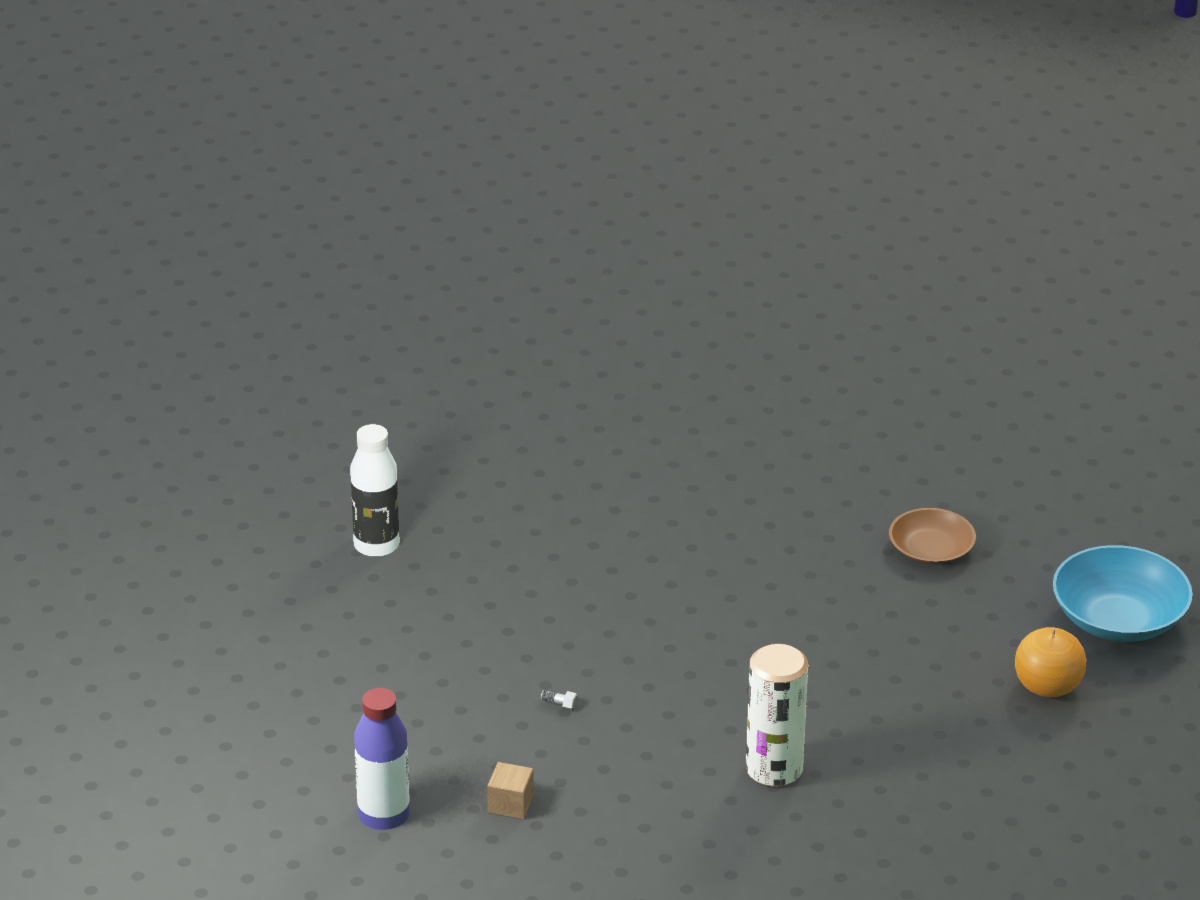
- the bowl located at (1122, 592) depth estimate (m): 3.59
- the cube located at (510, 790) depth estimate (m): 3.31
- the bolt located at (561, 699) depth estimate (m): 3.44
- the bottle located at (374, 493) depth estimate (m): 3.59
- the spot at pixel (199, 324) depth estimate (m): 3.96
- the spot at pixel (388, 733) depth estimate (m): 3.25
